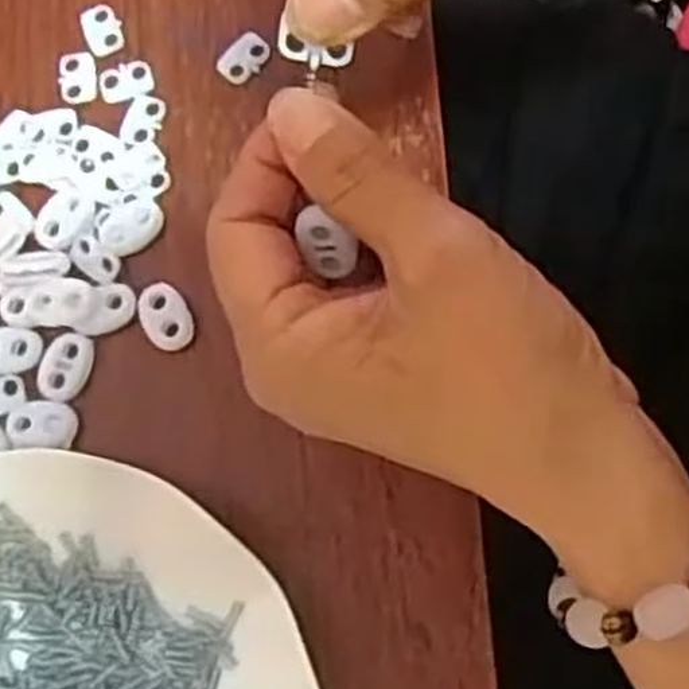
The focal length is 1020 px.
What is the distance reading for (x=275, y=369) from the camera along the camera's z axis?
0.239 metres

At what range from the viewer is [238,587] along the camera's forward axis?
0.311 meters

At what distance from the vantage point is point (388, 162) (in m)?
0.236

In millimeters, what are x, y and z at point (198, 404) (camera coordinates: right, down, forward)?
(-48, 19, 344)

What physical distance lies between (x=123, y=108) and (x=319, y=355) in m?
0.167

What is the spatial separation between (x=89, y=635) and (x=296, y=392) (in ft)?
0.425

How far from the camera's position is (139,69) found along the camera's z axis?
1.180 ft

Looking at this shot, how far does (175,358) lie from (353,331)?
0.123 m

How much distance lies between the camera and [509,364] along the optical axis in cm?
21.7

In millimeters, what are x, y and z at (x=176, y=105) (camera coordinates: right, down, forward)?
(-58, -84, 357)

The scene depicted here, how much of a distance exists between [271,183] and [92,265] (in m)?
0.113

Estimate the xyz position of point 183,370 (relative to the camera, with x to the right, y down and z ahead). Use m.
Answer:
(-0.053, 0.008, 0.345)

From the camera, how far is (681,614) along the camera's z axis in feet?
0.731

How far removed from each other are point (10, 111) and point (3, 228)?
0.043 meters

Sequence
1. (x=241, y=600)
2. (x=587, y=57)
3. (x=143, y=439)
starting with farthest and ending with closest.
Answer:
(x=587, y=57) > (x=143, y=439) > (x=241, y=600)

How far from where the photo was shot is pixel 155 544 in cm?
31.7

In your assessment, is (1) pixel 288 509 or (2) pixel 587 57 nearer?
(1) pixel 288 509

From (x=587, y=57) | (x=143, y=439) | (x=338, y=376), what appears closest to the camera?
(x=338, y=376)

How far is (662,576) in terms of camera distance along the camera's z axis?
22.7cm

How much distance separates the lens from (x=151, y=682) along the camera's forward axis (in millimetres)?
317

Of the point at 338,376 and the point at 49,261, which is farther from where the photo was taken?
the point at 49,261

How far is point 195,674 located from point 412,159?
0.584 feet

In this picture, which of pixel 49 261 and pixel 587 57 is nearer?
pixel 49 261
